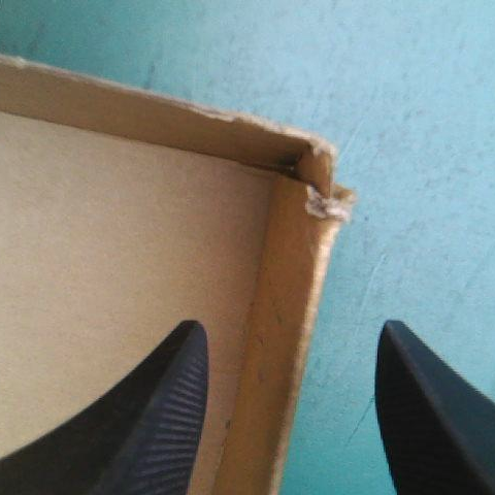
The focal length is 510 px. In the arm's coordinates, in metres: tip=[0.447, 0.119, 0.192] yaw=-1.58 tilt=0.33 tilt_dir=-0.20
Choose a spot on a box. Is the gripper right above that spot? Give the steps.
Box: at (124, 211)
Where the gripper would land: (271, 286)
Offset right in the picture ≈ -0.064 m
Offset up in the picture ≈ 0.032 m
Picture right, in the arm's axes = (cos(yaw), sin(yaw)) = (cos(-1.58), sin(-1.58)) = (-0.009, -1.000)
Picture up, in the arm's axes = (-sin(yaw), cos(yaw)) = (1.000, -0.009)
Move = offset right · picture right + offset up · picture up = -0.064 · (-0.009, -1.000) + 0.032 · (1.000, -0.009) = (0.033, 0.064) m
New position = tip + move = (0.447, 0.119) + (0.033, 0.064) = (0.480, 0.183) m
Distance to move = √(0.033² + 0.064²) = 0.072 m
Lined up (within 0.02 m)? 0.072 ≥ 0.02, so no
